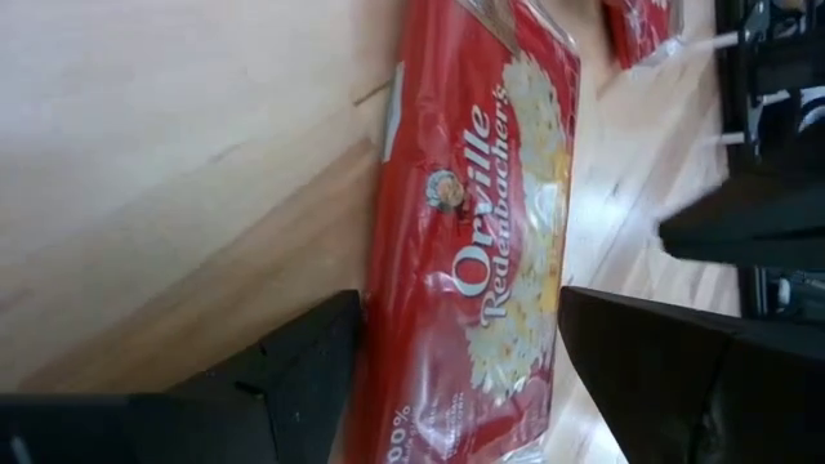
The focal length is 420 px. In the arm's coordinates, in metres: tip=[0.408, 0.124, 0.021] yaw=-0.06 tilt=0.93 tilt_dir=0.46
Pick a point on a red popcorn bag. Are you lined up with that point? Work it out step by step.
Red popcorn bag: pixel (471, 258)
Where the gripper would land if it went straight down: (450, 309)
Error right in the image ≈ 0.007 m
Error up in the image ≈ 0.013 m
Image right, in the arm's axes = (cos(yaw), sin(yaw)) = (cos(-0.06), sin(-0.06)) = (0.998, -0.060)
Image up, in the arm's axes = (-sin(yaw), cos(yaw)) = (0.060, 0.998)
Move = error right × image right + error up × image up = 0.007 × (0.998, -0.060) + 0.013 × (0.060, 0.998) = (0.008, 0.013) m
Target = tip + move = (0.408, 0.124) + (0.008, 0.013) = (0.416, 0.137) m
Distance to move = √(0.008² + 0.013²) = 0.015 m
Lined up (within 0.02 m)? 0.015 < 0.02, so yes
